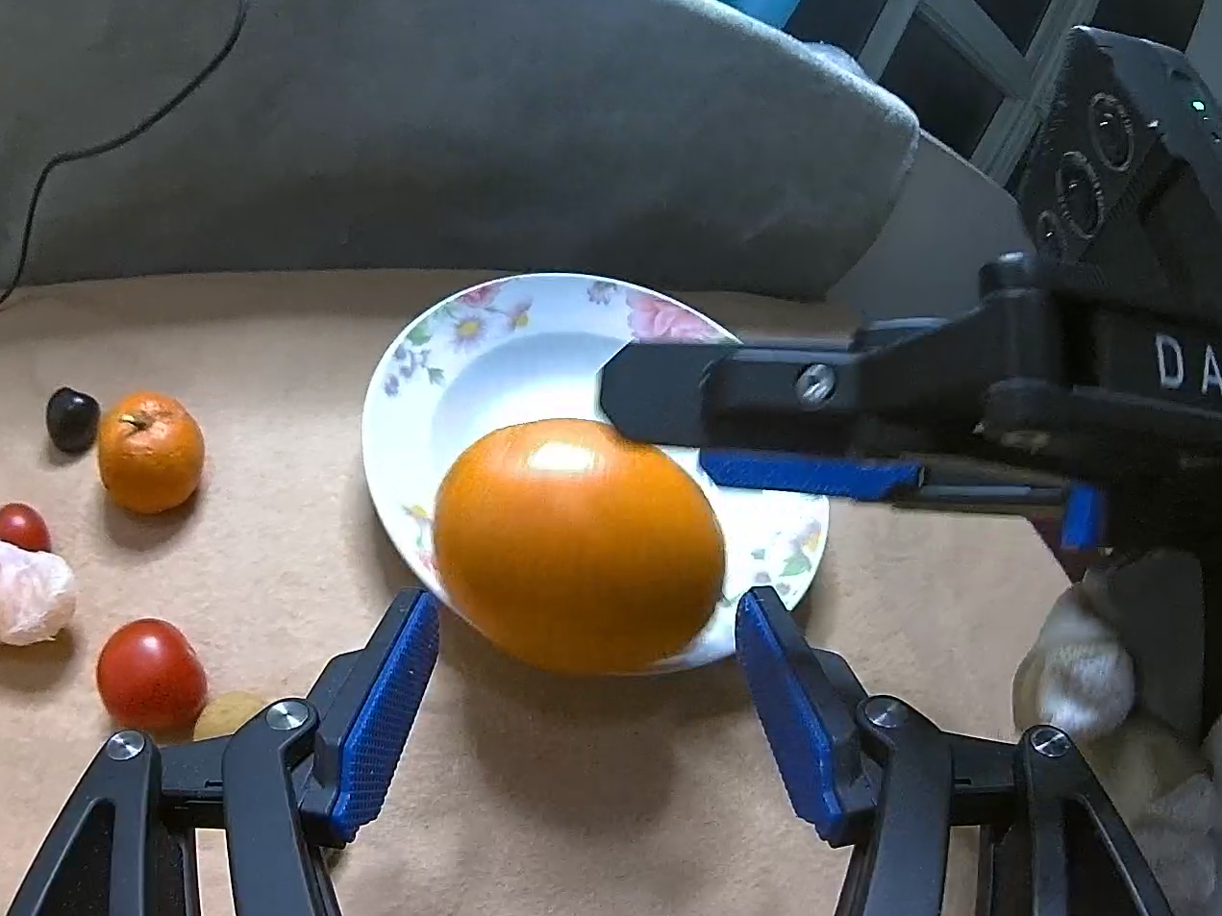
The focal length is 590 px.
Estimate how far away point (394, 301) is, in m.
0.286
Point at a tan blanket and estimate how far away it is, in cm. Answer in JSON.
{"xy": [581, 862], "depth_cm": 13.6}
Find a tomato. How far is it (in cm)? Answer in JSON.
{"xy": [148, 667], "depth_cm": 11.3}
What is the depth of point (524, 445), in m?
0.129
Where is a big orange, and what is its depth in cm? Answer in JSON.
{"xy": [576, 545], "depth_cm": 11.8}
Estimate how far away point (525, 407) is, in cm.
25.2
